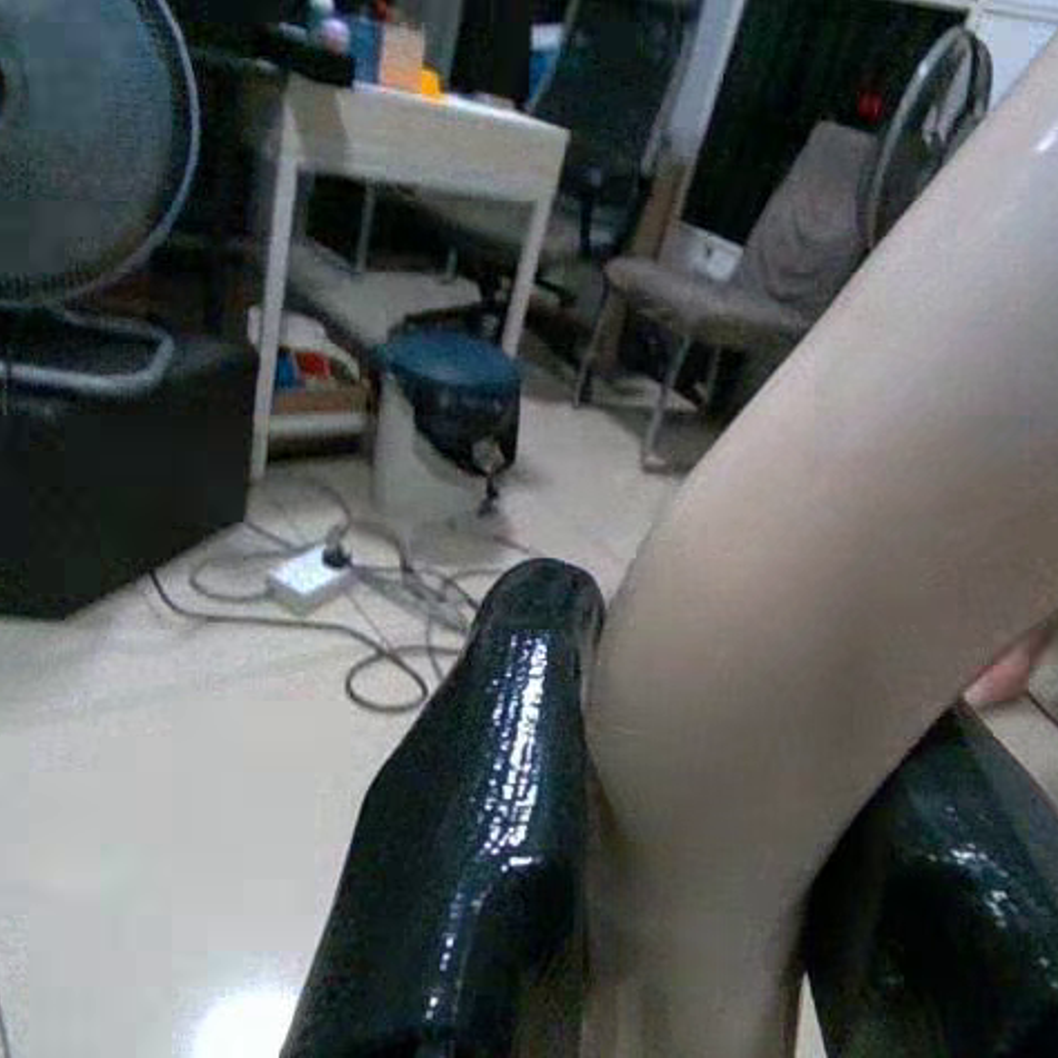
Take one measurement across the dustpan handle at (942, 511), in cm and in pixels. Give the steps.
Actual size ≈ 2.5 cm
Edge pixels: (777, 373), (1056, 606)
Size in the image = √((1056 - 777)² + (606 - 373)²) = 363 px
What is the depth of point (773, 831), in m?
0.06
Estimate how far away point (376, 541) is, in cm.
134.2
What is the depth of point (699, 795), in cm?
6.4
